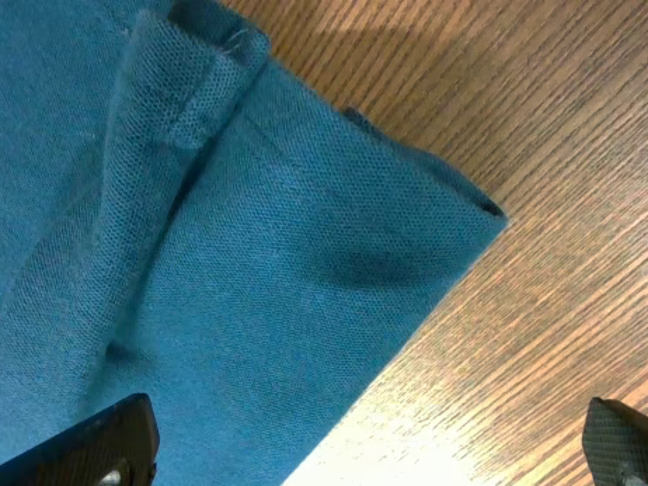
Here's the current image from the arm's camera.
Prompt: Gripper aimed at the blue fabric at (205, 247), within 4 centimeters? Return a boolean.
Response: False

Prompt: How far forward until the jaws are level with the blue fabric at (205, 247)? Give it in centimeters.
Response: 6.2

